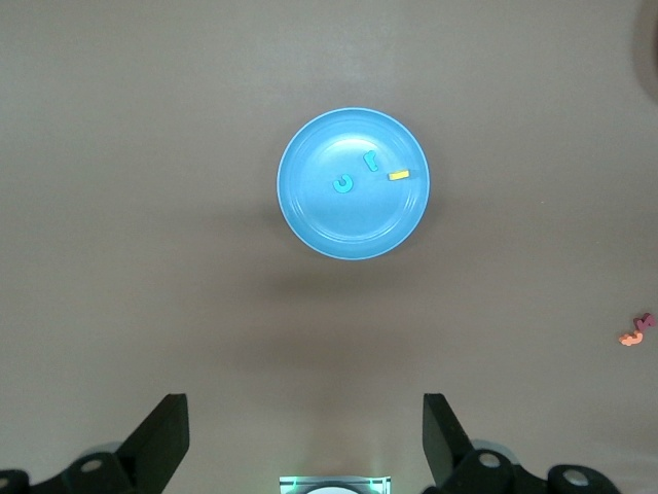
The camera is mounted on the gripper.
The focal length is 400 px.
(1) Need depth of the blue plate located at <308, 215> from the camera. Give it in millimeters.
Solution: 548 mm
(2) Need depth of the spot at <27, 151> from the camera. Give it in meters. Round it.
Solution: 0.53 m
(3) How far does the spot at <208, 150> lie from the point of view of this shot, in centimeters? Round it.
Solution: 53 cm
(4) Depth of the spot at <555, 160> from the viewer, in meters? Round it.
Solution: 0.53 m
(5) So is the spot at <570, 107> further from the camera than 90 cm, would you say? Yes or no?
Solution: no
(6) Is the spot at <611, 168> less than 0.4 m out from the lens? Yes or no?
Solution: no
